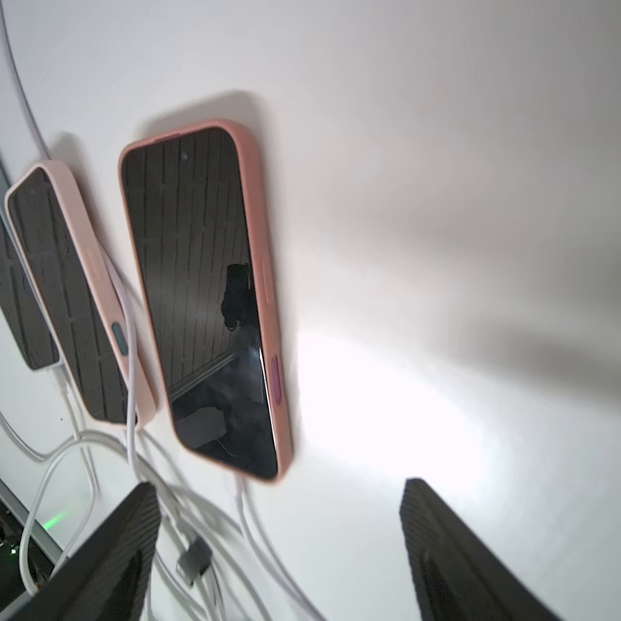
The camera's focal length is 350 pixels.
What lateral and vertical jog brings the TCP onto the line toward the pink-cased phone?
Answer:
3.7 centimetres left, 2.0 centimetres up
Is the pink-cased phone beyond where the jaws end up after a 20 centimetres advance along their pointing direction? True or false?
Answer:
false
